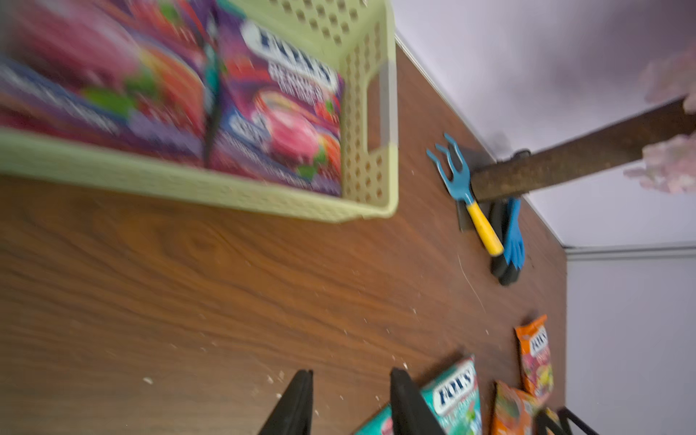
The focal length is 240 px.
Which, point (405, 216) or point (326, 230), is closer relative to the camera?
point (326, 230)

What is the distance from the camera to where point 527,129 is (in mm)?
481

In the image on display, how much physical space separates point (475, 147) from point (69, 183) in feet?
1.82

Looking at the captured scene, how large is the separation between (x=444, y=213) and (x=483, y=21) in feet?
0.88

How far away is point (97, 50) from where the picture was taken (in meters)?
0.14

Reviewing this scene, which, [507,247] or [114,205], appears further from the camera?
[507,247]

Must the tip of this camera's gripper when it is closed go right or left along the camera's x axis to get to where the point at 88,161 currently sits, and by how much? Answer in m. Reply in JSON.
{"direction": "left", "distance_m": 0.122}

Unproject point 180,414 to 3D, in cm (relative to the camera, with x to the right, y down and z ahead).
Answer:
(-12.6, 12.9, 18.2)

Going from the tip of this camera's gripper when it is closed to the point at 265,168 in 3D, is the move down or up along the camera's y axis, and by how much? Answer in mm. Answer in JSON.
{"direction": "up", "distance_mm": 102}

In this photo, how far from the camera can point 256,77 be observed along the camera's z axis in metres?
0.21

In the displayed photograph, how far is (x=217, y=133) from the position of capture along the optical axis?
0.627 ft

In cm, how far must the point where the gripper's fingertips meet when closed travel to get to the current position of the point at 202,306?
15.6

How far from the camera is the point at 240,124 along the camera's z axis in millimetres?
197

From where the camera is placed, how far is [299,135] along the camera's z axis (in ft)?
0.74

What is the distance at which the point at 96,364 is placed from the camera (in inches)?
6.30

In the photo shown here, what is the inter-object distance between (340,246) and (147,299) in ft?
0.57

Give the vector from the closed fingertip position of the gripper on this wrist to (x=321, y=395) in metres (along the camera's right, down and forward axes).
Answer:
(-0.027, 0.106, 0.154)

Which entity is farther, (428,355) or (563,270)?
(563,270)

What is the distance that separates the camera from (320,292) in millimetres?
260

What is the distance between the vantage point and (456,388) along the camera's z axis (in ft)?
1.13

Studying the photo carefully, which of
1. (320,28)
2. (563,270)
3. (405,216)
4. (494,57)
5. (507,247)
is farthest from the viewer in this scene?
(563,270)

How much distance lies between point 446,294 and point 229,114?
14.45 inches

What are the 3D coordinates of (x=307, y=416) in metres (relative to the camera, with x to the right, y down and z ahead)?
(-0.014, 0.057, 0.081)

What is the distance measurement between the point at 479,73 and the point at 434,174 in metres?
0.19

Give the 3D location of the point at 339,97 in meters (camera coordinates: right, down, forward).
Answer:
(-0.009, -0.137, 0.267)

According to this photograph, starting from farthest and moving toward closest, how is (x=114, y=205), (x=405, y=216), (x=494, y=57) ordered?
(x=494, y=57), (x=405, y=216), (x=114, y=205)

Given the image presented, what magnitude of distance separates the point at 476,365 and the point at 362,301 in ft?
0.92
